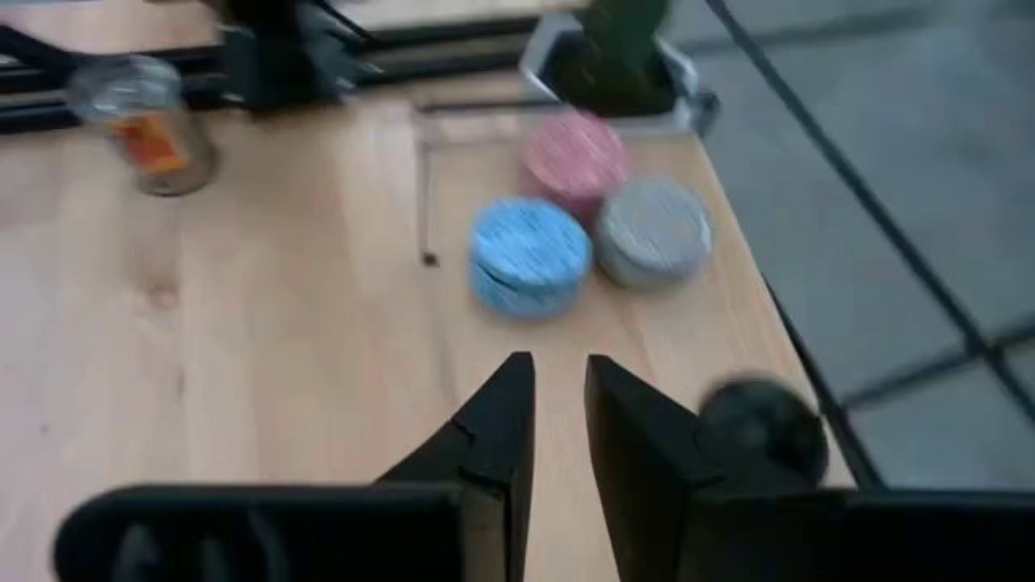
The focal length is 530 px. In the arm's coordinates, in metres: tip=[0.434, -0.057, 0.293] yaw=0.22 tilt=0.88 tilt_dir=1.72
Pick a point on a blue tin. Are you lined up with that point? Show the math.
Blue tin: pixel (529, 241)
Spot straight below the gripper: (493, 524)
Offset right in the picture: about 0.006 m
Offset up in the picture: about 0.113 m
Picture right, in the arm's axes = (cos(yaw), sin(yaw)) = (cos(0.22), sin(0.22)) = (0.976, 0.218)
Picture up, in the arm's axes = (-sin(yaw), cos(yaw)) = (-0.218, 0.976)
Move = offset right * picture right + offset up * picture up = 0.006 * (0.976, 0.218) + 0.113 * (-0.218, 0.976) = (-0.019, 0.112) m
Target = tip + move = (0.434, -0.057) + (-0.019, 0.112) = (0.415, 0.055) m
Length of the move = sqrt((-0.019)^2 + 0.112^2) = 0.114 m
Lined up (within 0.02 m)? 0.114 >= 0.02, so no
